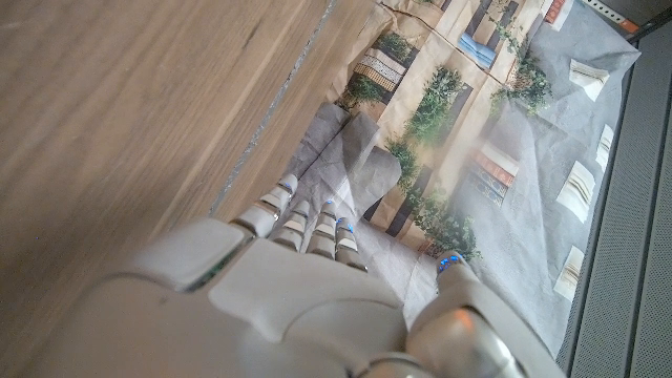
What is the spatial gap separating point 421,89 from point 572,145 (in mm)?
461

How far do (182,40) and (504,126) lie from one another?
30.31 inches

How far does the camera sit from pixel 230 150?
26.3 cm

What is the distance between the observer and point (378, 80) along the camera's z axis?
2.069 ft

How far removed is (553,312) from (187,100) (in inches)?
34.21

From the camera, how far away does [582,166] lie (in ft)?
2.170

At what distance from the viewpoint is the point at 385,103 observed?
617 millimetres

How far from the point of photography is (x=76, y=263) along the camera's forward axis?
0.474ft

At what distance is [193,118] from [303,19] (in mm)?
191

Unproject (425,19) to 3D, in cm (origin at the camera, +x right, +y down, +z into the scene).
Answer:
(24.8, -47.6, 68.0)

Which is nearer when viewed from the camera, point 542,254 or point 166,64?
point 166,64

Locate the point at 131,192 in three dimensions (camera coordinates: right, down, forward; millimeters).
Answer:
(-141, -3, 159)

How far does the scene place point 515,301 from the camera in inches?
23.19

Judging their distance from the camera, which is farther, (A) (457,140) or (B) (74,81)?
(A) (457,140)

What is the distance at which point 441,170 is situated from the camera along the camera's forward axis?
612 millimetres

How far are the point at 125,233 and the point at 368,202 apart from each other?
489 millimetres

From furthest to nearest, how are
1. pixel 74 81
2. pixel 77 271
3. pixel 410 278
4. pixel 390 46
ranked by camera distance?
pixel 390 46 > pixel 410 278 > pixel 77 271 > pixel 74 81

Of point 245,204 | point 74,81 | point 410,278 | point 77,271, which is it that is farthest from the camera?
point 410,278

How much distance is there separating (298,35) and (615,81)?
3.413ft

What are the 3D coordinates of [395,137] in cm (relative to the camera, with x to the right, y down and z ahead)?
(14.2, -14.3, 60.3)

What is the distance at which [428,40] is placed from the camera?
2.214 ft

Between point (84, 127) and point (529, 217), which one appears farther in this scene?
point (529, 217)

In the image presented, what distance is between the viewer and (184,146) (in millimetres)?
189
